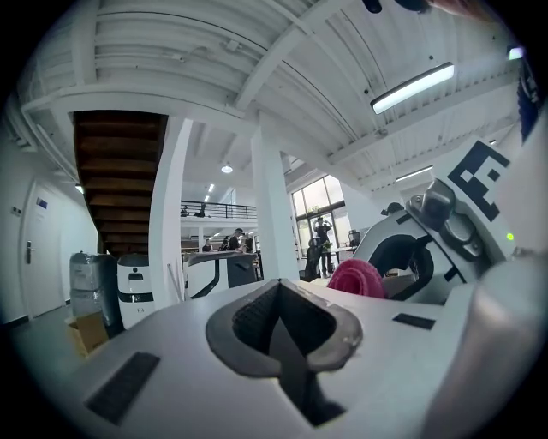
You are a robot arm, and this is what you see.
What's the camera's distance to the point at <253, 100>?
1206 mm.
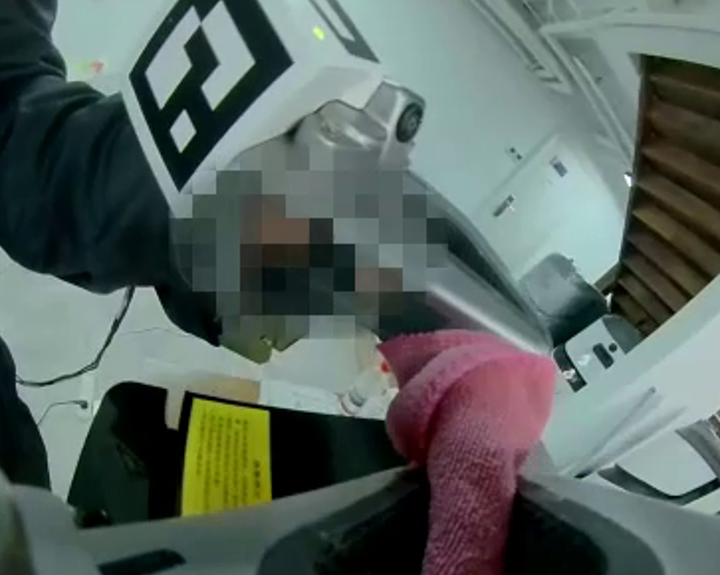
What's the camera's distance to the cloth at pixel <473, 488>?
71 mm.
